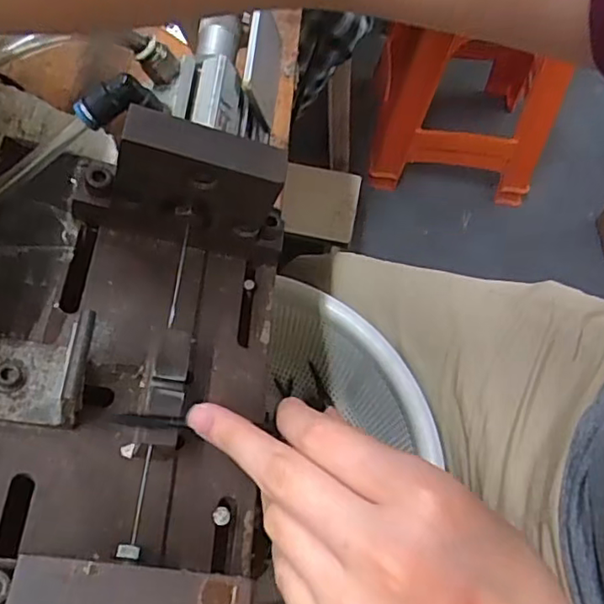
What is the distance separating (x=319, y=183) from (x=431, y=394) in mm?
630

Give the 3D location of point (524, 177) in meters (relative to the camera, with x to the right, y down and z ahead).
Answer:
(0.459, -0.256, 1.234)

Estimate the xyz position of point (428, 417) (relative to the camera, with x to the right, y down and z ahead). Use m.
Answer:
(0.104, 0.095, 0.491)

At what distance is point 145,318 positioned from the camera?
288 millimetres

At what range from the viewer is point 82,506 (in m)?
0.245

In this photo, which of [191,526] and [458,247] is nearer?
[191,526]

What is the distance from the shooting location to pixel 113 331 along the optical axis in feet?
0.914

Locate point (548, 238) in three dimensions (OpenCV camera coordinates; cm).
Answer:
(53.9, -13.9, 131.1)

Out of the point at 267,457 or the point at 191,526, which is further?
the point at 191,526

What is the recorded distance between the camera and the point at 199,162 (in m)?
0.252

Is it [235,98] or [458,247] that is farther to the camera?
[458,247]

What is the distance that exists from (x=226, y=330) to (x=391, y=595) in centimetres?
16.0

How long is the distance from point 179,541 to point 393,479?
11.7 centimetres

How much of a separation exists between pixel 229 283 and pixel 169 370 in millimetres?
76

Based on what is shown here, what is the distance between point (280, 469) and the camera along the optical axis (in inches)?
7.79

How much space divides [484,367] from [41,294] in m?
0.341

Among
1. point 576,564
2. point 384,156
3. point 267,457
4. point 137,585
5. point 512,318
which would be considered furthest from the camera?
point 384,156

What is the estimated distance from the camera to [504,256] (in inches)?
51.27

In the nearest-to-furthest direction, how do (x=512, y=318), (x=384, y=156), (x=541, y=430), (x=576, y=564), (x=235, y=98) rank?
(x=235, y=98), (x=576, y=564), (x=541, y=430), (x=512, y=318), (x=384, y=156)

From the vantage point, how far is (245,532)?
0.865 feet

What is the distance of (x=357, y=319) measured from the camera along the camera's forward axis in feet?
1.746

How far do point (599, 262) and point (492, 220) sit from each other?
256 millimetres

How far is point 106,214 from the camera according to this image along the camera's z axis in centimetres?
28.9
